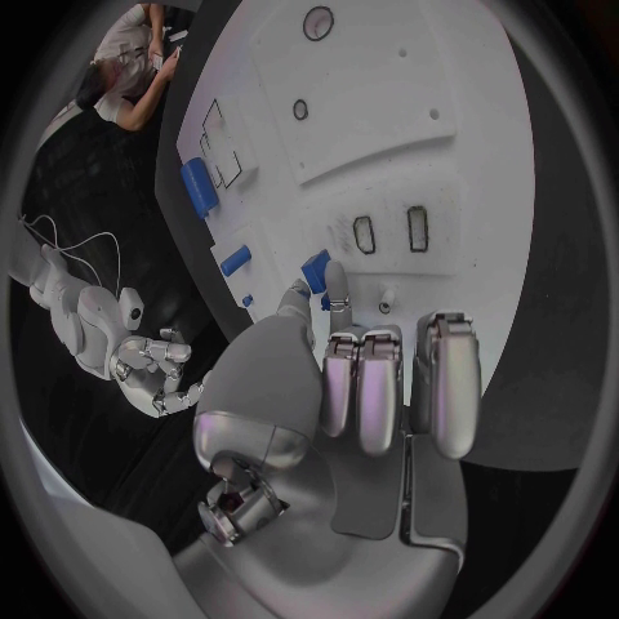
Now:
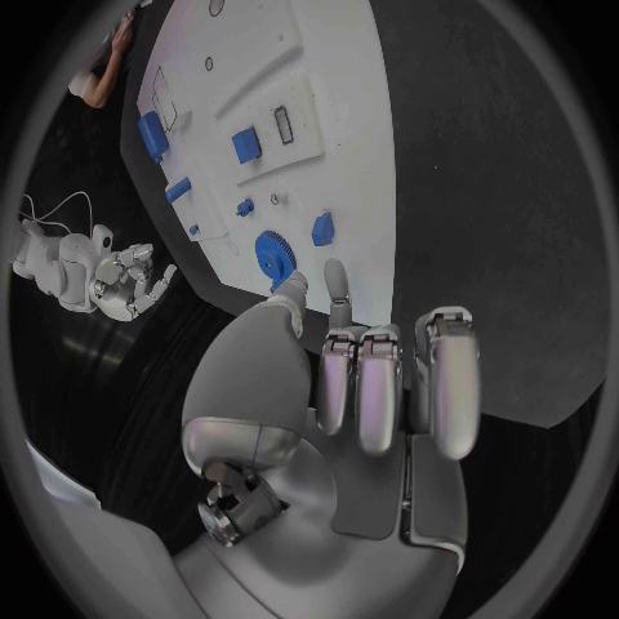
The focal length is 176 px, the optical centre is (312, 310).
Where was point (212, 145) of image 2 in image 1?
[288, 216]
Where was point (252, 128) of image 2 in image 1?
[366, 218]
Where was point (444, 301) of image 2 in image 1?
[524, 396]
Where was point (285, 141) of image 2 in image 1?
[415, 247]
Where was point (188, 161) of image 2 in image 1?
[249, 228]
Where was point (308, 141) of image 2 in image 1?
[448, 258]
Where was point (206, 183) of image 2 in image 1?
[273, 258]
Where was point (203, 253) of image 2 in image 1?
[249, 319]
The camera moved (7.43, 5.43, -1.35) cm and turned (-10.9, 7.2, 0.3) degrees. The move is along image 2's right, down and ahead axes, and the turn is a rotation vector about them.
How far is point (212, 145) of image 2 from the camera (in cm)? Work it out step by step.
In image 1: (288, 216)
Lens distortion: too large to triangulate
Depth by eye ~ 15.0 cm
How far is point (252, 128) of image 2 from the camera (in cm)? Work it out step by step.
In image 1: (366, 218)
Lens distortion: too large to triangulate
Depth by eye ~ 11.2 cm
